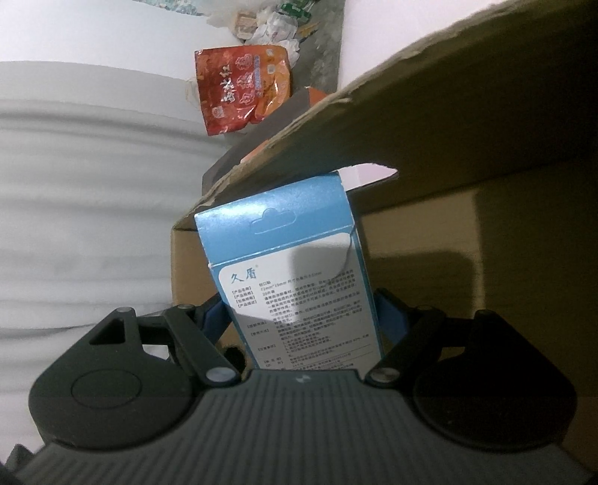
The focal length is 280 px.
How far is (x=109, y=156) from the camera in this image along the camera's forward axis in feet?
3.290

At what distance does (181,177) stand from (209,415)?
1311 millimetres

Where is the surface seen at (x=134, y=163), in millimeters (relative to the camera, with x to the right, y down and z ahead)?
(-752, -292, 1073)

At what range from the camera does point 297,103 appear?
40.2cm

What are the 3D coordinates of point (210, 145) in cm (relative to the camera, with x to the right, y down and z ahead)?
(-47.4, -43.3, 135.0)

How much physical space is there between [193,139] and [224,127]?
0.261 meters

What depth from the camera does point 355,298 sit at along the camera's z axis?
0.120 metres

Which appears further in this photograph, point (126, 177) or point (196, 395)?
point (126, 177)

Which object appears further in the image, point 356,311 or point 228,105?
point 228,105

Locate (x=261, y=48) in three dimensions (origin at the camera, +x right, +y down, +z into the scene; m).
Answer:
(-0.179, -0.802, 1.042)

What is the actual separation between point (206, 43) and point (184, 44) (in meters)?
0.130

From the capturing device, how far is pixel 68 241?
827mm

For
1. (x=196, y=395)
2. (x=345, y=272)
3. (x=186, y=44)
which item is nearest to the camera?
(x=196, y=395)

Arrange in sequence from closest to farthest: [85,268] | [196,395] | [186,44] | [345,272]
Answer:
[196,395], [345,272], [85,268], [186,44]

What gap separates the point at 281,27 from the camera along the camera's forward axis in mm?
1096

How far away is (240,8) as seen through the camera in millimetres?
1111

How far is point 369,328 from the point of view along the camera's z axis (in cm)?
12.2

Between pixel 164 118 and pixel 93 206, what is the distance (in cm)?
54.8

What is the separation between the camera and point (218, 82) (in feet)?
3.418

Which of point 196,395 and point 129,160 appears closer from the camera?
point 196,395

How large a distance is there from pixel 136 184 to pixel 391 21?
1171 millimetres

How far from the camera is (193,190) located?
1.218 meters

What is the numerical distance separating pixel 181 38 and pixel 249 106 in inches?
21.07
